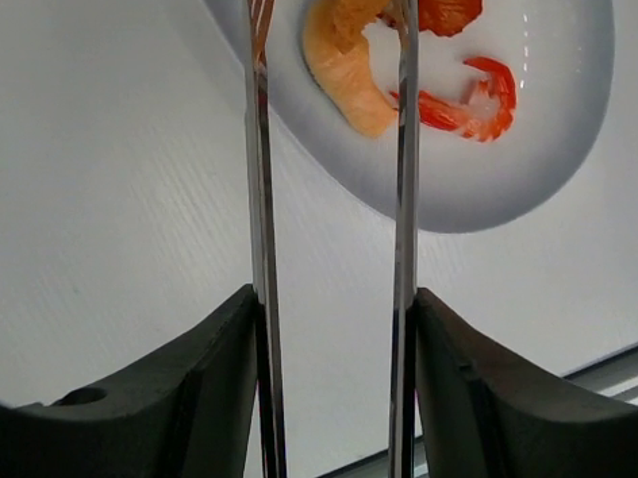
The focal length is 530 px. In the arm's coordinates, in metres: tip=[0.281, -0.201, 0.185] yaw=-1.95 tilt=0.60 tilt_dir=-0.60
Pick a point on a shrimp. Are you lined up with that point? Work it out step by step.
Shrimp: at (341, 73)
Where the gripper would land if lowered vertically: (297, 180)
Error right in the image ~ 0.022 m
Error up in the image ~ 0.061 m
Image right, in the arm's axes = (cos(yaw), sin(yaw)) = (cos(-1.95), sin(-1.95)) = (-0.370, -0.929)
Image up, in the arm's axes = (-sin(yaw), cos(yaw)) = (0.929, -0.370)
Move = error right * image right + error up * image up = 0.022 * (-0.370, -0.929) + 0.061 * (0.929, -0.370) = (0.049, -0.043) m
Target = tip + move = (0.281, -0.201) + (0.049, -0.043) = (0.330, -0.244) m
Distance to move = sqrt(0.049**2 + (-0.043)**2) = 0.065 m
Lined up (within 0.02 m)? 0.065 >= 0.02, so no
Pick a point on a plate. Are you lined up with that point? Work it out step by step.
Plate: at (546, 20)
Where the gripper would land if lowered vertically: (297, 180)
Error right in the image ~ 0.140 m
Error up in the image ~ 0.092 m
Image right, in the arm's axes = (cos(yaw), sin(yaw)) = (cos(-1.95), sin(-1.95)) = (-0.370, -0.929)
Image up, in the arm's axes = (-sin(yaw), cos(yaw)) = (0.929, -0.370)
Move = error right * image right + error up * image up = 0.140 * (-0.370, -0.929) + 0.092 * (0.929, -0.370) = (0.034, -0.164) m
Target = tip + move = (0.281, -0.201) + (0.034, -0.164) = (0.315, -0.365) m
Distance to move = sqrt(0.034**2 + (-0.164)**2) = 0.167 m
Lined up (within 0.02 m)? 0.167 >= 0.02, so no
